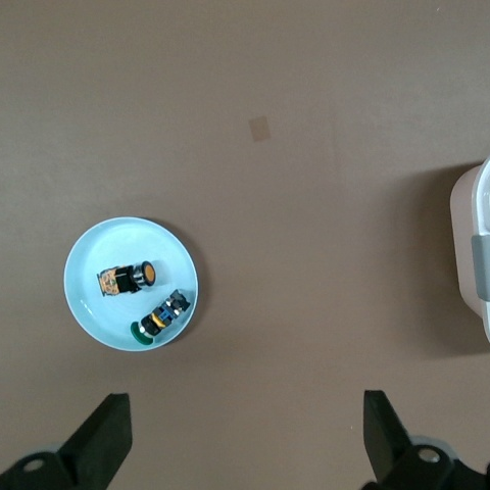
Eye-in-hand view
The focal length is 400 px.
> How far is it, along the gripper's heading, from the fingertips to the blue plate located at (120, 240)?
about 15.1 in
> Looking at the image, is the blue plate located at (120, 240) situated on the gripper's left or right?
left
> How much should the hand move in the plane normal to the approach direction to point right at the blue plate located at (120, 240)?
left by 8.0 in, up by 1.6 in
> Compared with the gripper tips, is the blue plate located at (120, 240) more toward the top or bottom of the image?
top
